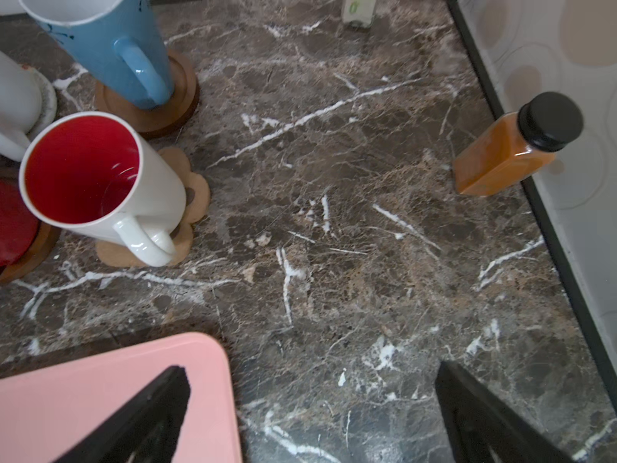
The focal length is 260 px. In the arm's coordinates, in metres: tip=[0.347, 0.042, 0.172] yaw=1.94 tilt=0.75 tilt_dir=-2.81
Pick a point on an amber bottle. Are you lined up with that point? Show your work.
Amber bottle: at (505, 157)
Going straight down, the gripper lands at: (305, 335)
Gap right in the image ≈ 0.170 m
Gap up in the image ≈ 0.140 m
Image right, in the arm's axes = (cos(yaw), sin(yaw)) = (cos(1.94), sin(1.94)) = (-0.361, 0.933)
Image up, in the arm's axes = (-sin(yaw), cos(yaw)) = (-0.933, -0.361)
Move = gap right × image right + gap up × image up = 0.170 × (-0.361, 0.933) + 0.140 × (-0.933, -0.361) = (-0.192, 0.108) m
New position = tip + move = (0.347, 0.042) + (-0.192, 0.108) = (0.155, 0.150) m
Distance to move = √((-0.192)² + 0.108²) = 0.220 m
Lined up (within 0.02 m)? 0.220 ≥ 0.02, so no
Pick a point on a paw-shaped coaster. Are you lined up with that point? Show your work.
Paw-shaped coaster: at (193, 191)
Going straight down, the gripper lands at: (305, 335)
Gap right in the image ≈ -0.118 m
Gap up in the image ≈ 0.133 m
Image right, in the arm's axes = (cos(yaw), sin(yaw)) = (cos(1.94), sin(1.94)) = (-0.361, 0.933)
Image up, in the arm's axes = (-sin(yaw), cos(yaw)) = (-0.933, -0.361)
Move = gap right × image right + gap up × image up = -0.118 × (-0.361, 0.933) + 0.133 × (-0.933, -0.361) = (-0.081, -0.158) m
New position = tip + move = (0.347, 0.042) + (-0.081, -0.158) = (0.266, -0.116) m
Distance to move = √((-0.081)² + (-0.158)²) = 0.178 m
Lined up (within 0.02 m)? 0.178 ≥ 0.02, so no
